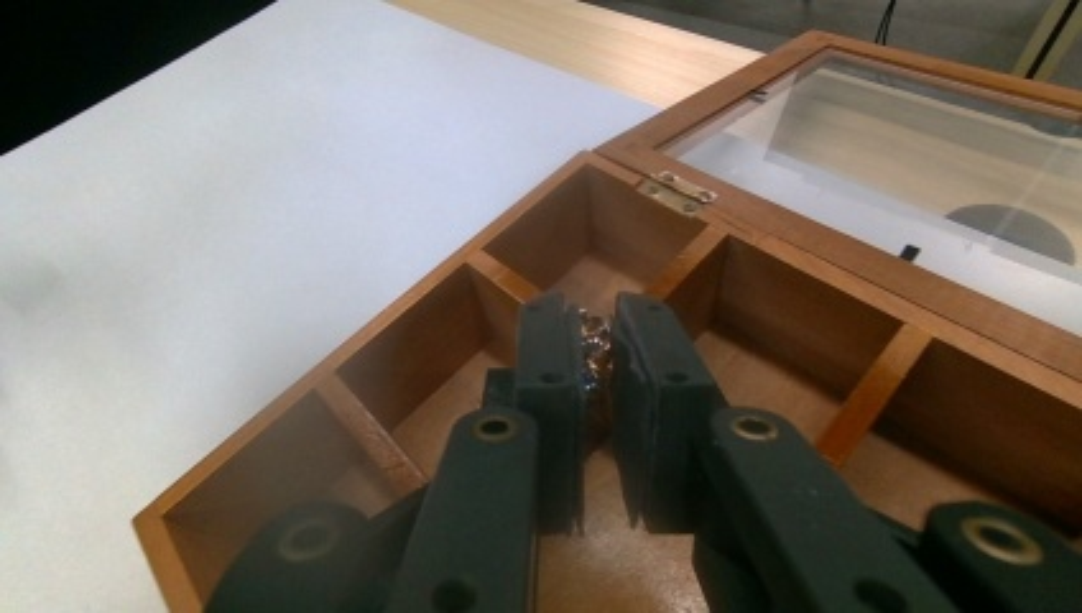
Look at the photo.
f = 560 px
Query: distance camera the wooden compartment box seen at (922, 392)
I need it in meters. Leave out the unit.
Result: 0.162
